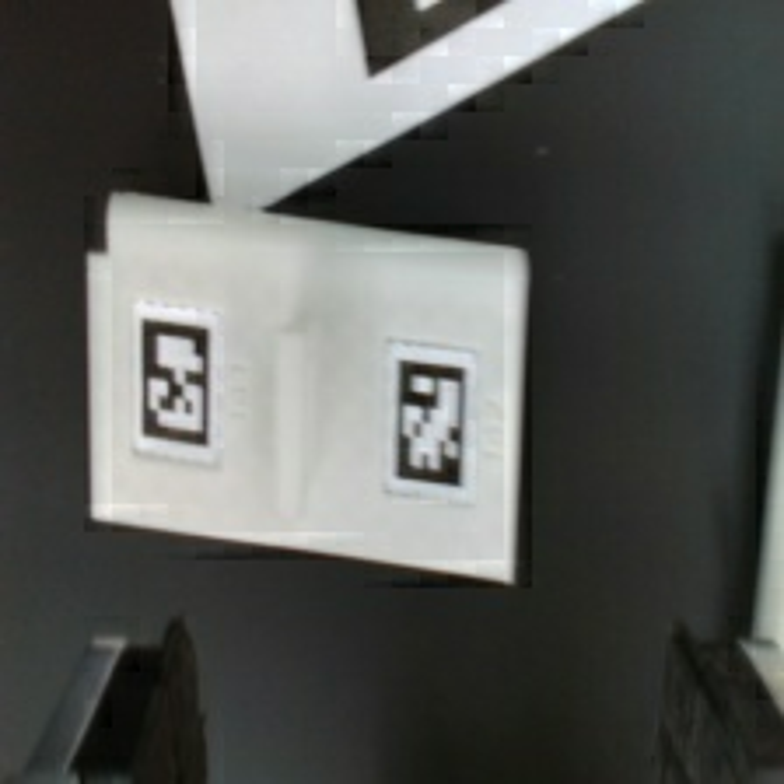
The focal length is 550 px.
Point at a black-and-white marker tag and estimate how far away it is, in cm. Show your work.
Location: (176, 348)
Endpoints: (138, 381), (218, 381)
Size in the image = 218 - 138 = 80 px
Physical size ≈ 2.3 cm
Distance = focal length · physical size / size in the image = 550 · 2.3 / 80 = 15.8 cm
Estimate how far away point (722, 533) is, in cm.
16.9
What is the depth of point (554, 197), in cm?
16.3
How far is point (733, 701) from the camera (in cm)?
7.1
